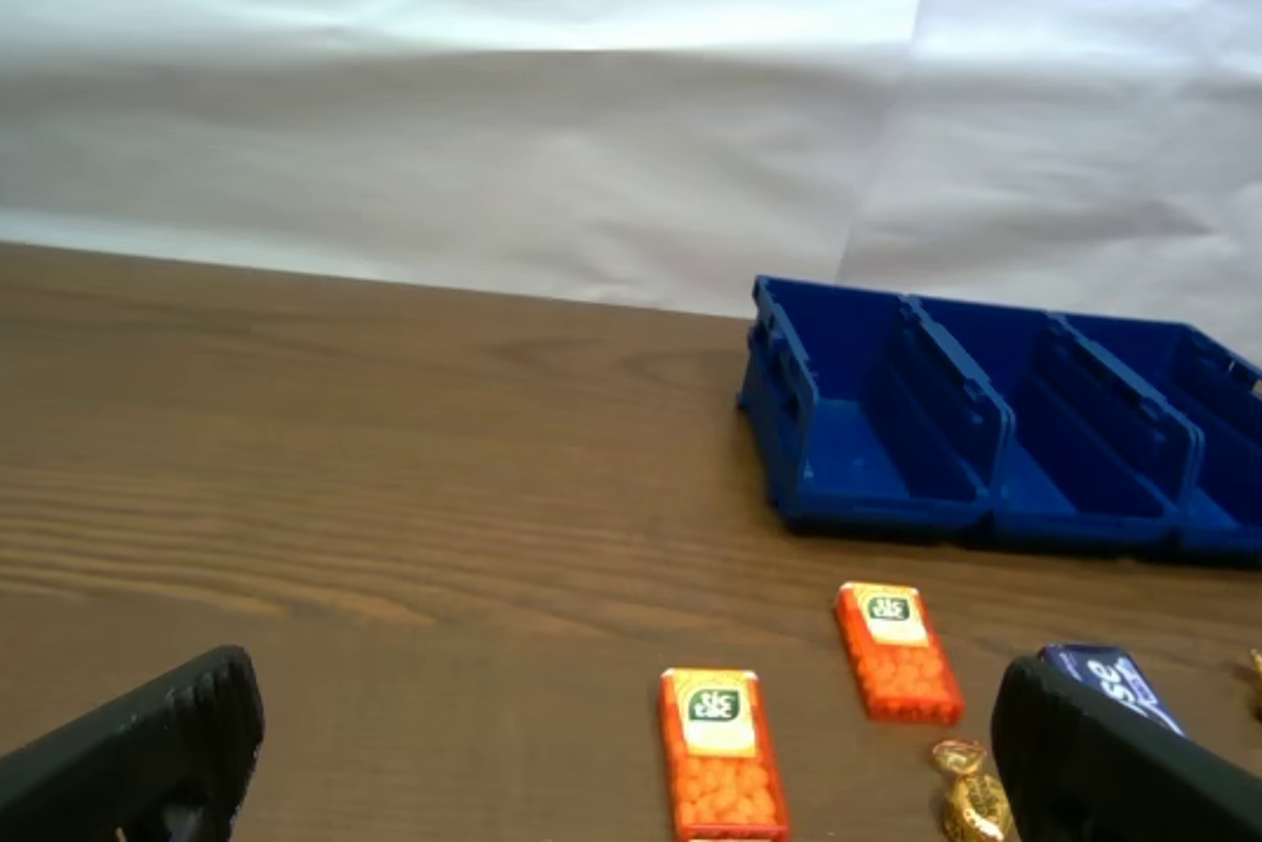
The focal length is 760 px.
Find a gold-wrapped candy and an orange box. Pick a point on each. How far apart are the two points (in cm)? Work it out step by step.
Gold-wrapped candy: at (952, 758), depth ≈ 28.8 cm
Orange box: at (725, 772), depth ≈ 26.3 cm
Difference across the image ≈ 9.1 cm
Depth difference = 28.8 - 26.3 = 2.5 cm
Straight-line distance = √(difference across the image² + depth difference²) = √(9.1² + 2.5²) = 9.4 cm
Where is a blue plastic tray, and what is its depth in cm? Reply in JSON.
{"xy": [999, 422], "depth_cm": 36.3}
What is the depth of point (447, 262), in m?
0.60
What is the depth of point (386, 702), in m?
0.28
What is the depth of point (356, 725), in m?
0.27
